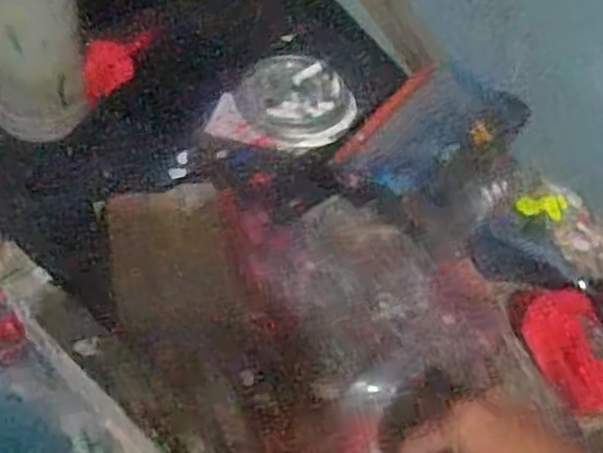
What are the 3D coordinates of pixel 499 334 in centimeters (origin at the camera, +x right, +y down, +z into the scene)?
(14.7, 8.1, 56.0)

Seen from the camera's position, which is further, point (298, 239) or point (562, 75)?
point (562, 75)

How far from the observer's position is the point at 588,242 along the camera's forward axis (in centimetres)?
62.3

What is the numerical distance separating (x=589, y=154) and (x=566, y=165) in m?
0.04

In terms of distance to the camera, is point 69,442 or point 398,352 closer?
point 69,442

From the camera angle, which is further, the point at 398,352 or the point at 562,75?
the point at 562,75

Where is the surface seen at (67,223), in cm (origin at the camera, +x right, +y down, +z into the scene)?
(-18.9, -0.2, 60.2)

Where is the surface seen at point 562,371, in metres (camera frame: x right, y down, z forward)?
(0.186, 0.103, 0.536)

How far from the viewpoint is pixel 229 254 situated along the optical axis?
0.58m

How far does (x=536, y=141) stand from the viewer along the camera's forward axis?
3.366ft

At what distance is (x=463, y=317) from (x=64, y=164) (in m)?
0.36

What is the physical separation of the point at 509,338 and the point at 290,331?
0.534 ft

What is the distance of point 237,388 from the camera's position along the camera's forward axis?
0.51 meters

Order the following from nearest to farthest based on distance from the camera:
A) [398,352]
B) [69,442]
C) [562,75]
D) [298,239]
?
[69,442]
[398,352]
[298,239]
[562,75]

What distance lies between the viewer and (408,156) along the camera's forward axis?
1.880 ft

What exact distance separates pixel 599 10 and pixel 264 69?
44.7cm

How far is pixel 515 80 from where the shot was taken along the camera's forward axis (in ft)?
3.30

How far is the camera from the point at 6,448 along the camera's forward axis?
47.8cm

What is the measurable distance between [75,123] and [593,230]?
455 millimetres

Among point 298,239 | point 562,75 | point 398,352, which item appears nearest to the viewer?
point 398,352

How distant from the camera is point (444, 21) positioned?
39.59 inches

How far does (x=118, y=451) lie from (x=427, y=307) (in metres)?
0.25

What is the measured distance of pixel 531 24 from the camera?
37.61 inches
